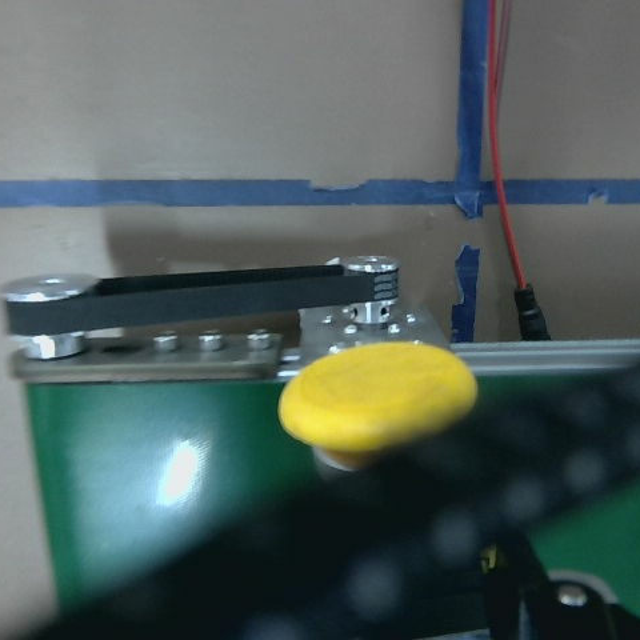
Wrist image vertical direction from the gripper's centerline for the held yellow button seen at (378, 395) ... up
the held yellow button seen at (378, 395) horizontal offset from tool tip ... left by 0.6 centimetres
